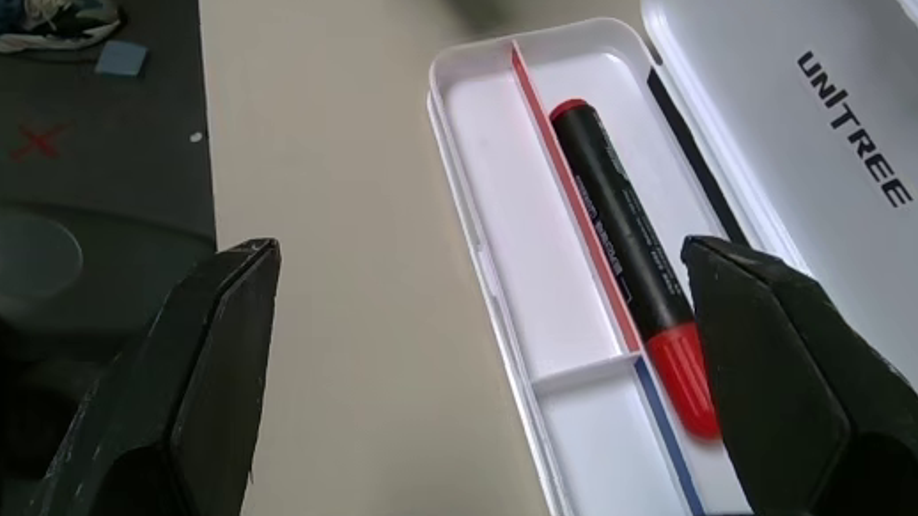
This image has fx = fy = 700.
Q: If you edit the photo so the marker located at (645, 277) and the lid located at (839, 94) trade places, would the lid located at (839, 94) then be on the right or left of the marker located at (645, 277)?
A: Left.
Q: Along the camera's left-right direction, which way would the lid located at (839, 94) have to move to get farther from the marker located at (645, 277): left or right?
A: Right.
